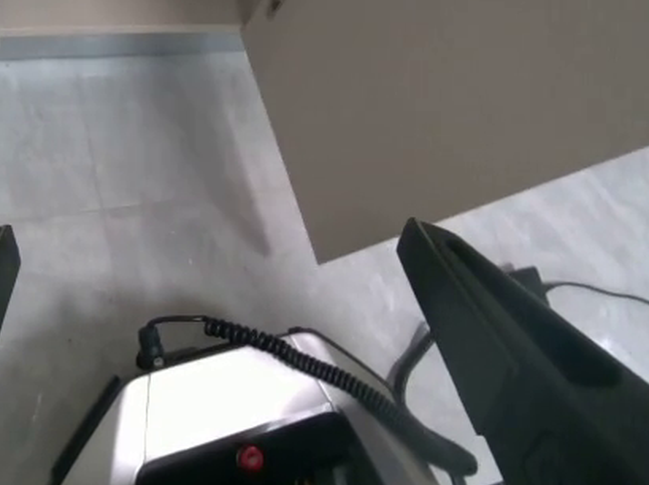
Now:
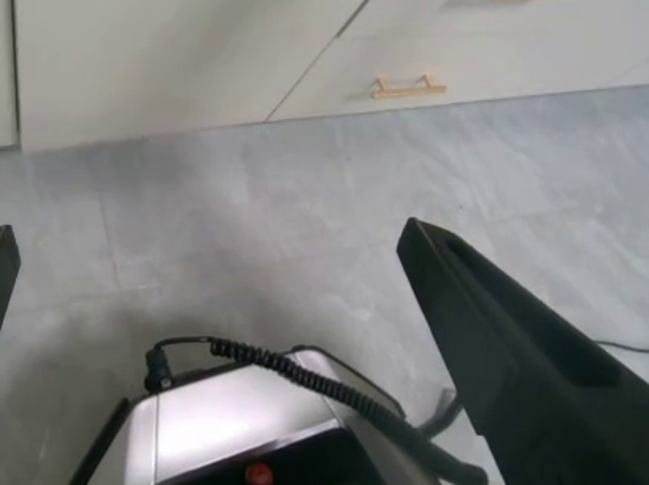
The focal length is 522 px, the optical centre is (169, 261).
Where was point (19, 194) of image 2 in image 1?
[2, 106]
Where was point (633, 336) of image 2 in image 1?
[611, 281]
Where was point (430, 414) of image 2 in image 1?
[405, 347]
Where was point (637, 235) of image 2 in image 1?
[623, 184]
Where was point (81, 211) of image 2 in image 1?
[65, 127]
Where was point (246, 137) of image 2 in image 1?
[236, 63]
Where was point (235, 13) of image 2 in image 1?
out of view
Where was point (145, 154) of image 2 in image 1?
[131, 74]
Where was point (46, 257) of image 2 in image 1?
[28, 171]
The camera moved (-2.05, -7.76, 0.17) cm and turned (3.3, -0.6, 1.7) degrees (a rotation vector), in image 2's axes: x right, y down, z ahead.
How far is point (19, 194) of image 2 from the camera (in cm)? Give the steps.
In image 1: (2, 106)
Lens distortion: small
With the camera's turn undone = (2, 106) rotated by (-3.3, 0.6, -1.7) degrees = (6, 143)
Disparity in y = 143 - 194 = -51 px
Pixels from centre = 143 - 261 = -118 px
Depth = (focal length · move down - pixels from centre · move ahead) / disparity = (522 · (-7.76) - (-118) · 0.17) / (-51) = (-4050.72 - (-20.06)) / (-51) = -4030.66 / (-51) = 79.0 cm
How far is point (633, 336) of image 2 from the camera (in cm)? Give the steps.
In image 1: (611, 281)
Lens distortion: too large to triangulate
Depth ≈ 103.5 cm
